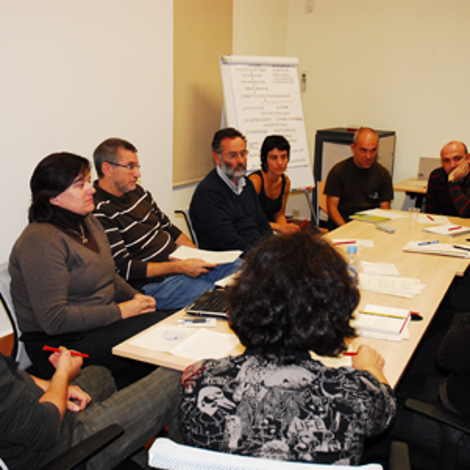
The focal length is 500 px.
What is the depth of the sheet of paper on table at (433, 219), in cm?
385.8
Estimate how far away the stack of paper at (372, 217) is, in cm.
383.2
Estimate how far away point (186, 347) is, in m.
1.75
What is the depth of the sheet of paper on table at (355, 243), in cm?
310.3
